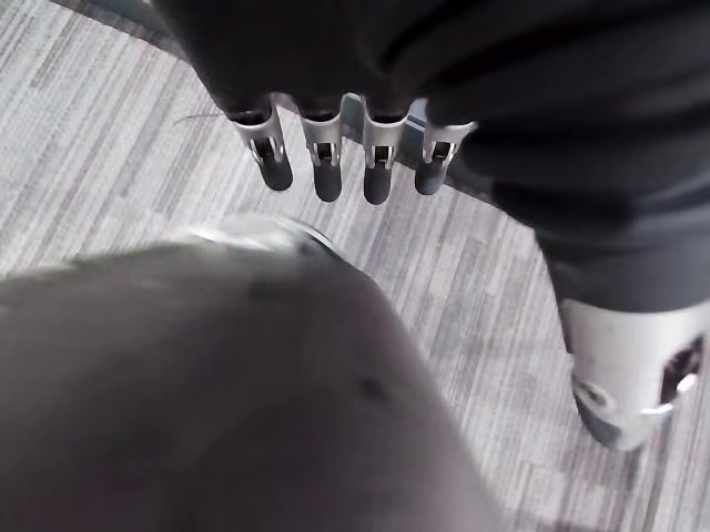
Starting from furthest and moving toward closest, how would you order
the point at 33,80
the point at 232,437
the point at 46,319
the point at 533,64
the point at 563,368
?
1. the point at 563,368
2. the point at 33,80
3. the point at 46,319
4. the point at 232,437
5. the point at 533,64

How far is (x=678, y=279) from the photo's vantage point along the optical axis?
0.081 metres

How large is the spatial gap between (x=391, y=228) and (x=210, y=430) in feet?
1.771

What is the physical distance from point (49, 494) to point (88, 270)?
11.6cm

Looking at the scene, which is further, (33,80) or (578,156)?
(33,80)

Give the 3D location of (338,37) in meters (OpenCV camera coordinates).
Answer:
(-0.005, -0.047, 0.066)

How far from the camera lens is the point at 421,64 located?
6.2cm

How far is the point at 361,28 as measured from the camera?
0.062 m

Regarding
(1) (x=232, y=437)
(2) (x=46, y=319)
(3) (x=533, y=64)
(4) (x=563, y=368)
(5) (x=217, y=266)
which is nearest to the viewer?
(3) (x=533, y=64)

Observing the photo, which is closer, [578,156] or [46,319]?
[578,156]

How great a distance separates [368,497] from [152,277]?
0.131m

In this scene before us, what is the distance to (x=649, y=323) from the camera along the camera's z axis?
0.091 m

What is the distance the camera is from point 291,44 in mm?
69

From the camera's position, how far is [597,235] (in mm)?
74

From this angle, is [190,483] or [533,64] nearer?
[533,64]

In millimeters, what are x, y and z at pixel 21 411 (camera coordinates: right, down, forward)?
(-96, 38, 92)

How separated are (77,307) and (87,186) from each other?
53.0cm

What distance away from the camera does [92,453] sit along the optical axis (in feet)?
0.278

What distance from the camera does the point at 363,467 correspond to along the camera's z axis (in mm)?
111

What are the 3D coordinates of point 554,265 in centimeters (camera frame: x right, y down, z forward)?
(4.9, -0.3, 8.6)

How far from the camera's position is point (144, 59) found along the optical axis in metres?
0.557

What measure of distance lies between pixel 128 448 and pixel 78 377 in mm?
34

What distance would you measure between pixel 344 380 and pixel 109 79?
2.240ft
